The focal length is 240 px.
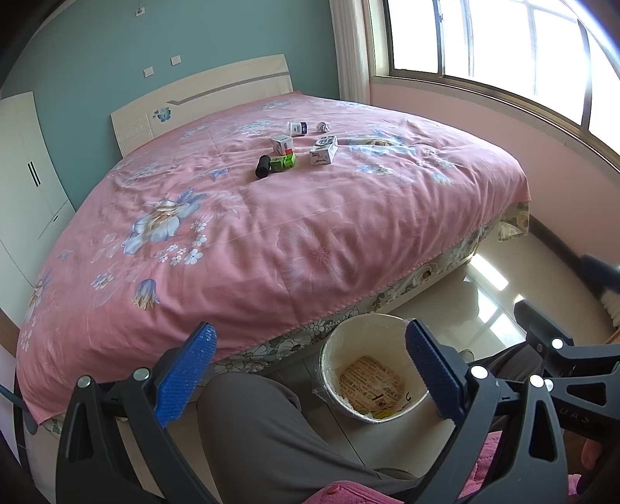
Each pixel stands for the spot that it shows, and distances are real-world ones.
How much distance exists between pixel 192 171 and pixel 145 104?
5.760 ft

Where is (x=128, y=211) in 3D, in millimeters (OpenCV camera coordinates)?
(-564, -144, 558)

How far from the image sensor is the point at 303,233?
1.240 feet

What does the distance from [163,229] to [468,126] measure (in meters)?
1.759

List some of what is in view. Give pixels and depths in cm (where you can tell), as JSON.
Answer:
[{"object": "white carton", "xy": [324, 151], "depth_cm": 51.5}, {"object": "white jar", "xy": [297, 128], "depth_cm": 72.2}, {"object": "black cylinder", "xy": [262, 166], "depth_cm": 53.6}, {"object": "pink floral bedspread", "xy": [271, 233], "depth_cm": 37.3}, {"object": "lined bin", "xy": [329, 372]}, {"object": "small white box", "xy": [282, 144], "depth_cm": 62.0}]

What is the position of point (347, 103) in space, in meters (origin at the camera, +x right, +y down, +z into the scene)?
(0.211, -0.948, 1.230)

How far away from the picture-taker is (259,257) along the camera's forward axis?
0.354 m

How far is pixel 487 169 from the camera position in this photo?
0.493m

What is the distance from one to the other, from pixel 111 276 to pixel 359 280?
481 millimetres

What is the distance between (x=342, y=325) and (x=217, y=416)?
0.349 meters

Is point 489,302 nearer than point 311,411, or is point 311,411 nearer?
point 311,411

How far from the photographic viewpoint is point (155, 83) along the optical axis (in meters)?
1.362

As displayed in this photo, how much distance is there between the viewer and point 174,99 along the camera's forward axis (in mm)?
1534

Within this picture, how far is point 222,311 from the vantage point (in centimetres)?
32.9

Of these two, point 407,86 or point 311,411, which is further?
point 407,86

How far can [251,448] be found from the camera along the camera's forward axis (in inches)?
7.82

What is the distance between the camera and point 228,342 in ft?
1.182

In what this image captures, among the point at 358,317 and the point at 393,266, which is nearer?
the point at 393,266
